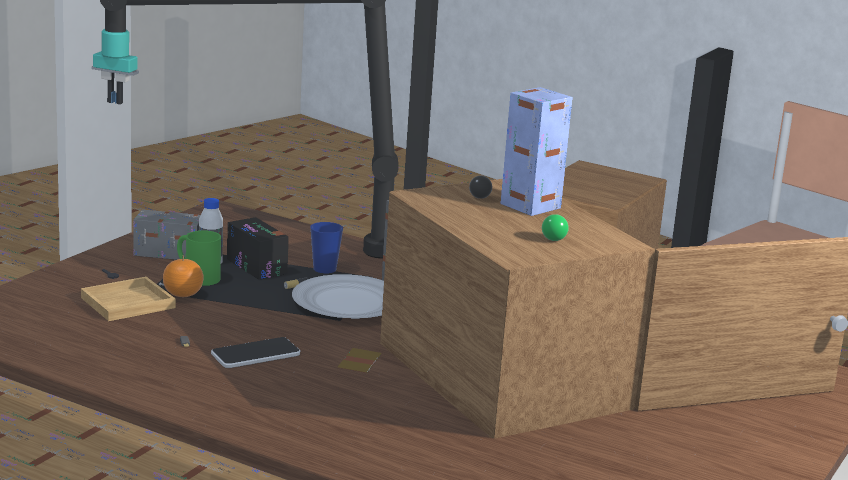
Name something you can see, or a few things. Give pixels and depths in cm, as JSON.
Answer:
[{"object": "tray", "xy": [127, 298], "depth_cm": 272.7}, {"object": "mug", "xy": [203, 253], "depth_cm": 279.0}]

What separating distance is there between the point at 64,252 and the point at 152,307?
7.564ft

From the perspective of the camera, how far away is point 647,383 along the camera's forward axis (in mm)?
2418

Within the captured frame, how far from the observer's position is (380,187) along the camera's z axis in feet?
9.758

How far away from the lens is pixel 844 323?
247.3 centimetres

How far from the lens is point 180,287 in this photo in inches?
107.02

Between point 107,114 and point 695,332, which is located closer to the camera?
point 695,332

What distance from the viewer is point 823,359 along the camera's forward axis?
2522 mm

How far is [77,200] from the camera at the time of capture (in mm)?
4850

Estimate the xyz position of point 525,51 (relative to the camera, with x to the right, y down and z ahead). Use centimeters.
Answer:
(42.4, -78.8, 613.4)

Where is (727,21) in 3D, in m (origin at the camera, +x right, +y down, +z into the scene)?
(1.128, -0.812, 5.452)

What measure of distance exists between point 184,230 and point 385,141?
1.433ft

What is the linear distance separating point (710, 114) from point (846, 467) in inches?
95.62

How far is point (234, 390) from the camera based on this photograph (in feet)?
7.902

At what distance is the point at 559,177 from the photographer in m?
2.474

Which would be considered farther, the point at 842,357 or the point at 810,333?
the point at 842,357

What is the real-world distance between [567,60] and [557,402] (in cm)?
379.5

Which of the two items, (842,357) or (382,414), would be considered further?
(842,357)
